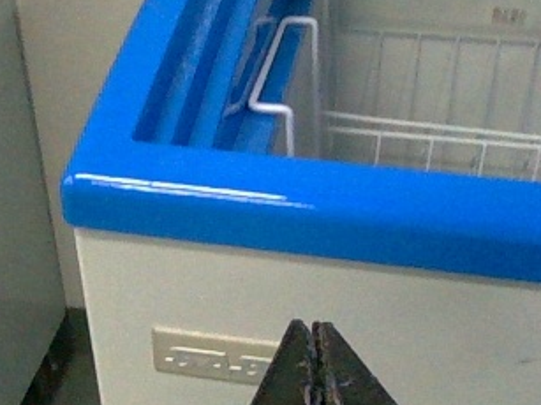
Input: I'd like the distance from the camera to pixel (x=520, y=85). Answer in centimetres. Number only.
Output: 74.7
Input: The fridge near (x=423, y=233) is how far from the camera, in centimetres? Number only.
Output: 23.6
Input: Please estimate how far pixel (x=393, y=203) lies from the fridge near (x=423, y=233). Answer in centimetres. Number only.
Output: 1.4
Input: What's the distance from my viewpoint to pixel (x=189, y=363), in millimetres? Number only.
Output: 293
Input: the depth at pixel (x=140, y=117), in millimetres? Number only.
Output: 270
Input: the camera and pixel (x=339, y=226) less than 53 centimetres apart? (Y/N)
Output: Y
